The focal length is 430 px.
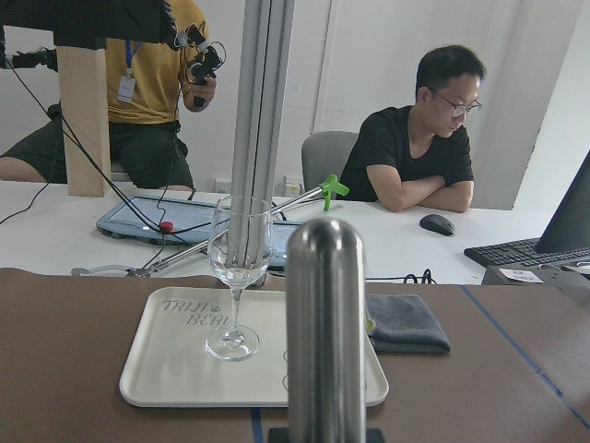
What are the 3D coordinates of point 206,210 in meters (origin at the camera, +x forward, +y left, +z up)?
(1.161, 0.242, 0.036)

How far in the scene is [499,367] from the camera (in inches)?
23.05

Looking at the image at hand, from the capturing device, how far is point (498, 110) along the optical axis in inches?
90.23

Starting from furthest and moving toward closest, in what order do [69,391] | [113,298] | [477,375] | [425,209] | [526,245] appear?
1. [425,209]
2. [526,245]
3. [113,298]
4. [477,375]
5. [69,391]

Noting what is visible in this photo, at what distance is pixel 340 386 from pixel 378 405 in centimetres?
44.8

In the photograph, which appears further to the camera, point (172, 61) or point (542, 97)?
point (542, 97)

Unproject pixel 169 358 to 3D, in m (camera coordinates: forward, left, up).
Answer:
(0.520, 0.153, -0.163)

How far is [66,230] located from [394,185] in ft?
3.146

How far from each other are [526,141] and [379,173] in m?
1.213

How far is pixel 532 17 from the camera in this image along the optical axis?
210.1 centimetres

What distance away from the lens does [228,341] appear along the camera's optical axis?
21.77 inches

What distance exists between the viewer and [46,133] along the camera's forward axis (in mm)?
1437

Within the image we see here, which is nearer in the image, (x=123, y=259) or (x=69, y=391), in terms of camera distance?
(x=69, y=391)

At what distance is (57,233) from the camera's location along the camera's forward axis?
3.285ft

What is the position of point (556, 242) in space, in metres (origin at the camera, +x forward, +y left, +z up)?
(0.889, -0.542, -0.038)

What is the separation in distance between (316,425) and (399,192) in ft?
4.448

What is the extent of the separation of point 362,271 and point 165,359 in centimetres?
47.8

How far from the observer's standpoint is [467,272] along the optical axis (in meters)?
1.071

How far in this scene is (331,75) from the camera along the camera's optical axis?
8.139 feet

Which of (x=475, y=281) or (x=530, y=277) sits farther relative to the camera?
(x=475, y=281)

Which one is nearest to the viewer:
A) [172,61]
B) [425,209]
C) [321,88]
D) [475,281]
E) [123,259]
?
[123,259]

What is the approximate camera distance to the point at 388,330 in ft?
1.976

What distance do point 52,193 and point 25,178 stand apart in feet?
0.644
